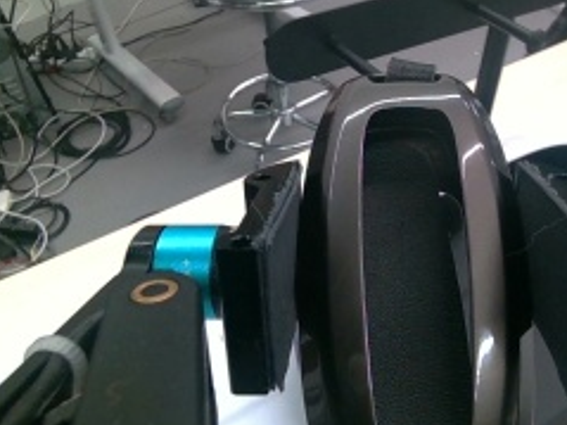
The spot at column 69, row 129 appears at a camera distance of 5 feet.
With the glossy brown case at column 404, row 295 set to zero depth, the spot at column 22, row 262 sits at 4 feet.
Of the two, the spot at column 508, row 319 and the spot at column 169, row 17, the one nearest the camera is the spot at column 508, row 319.
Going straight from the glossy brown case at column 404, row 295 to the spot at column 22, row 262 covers 4 feet.
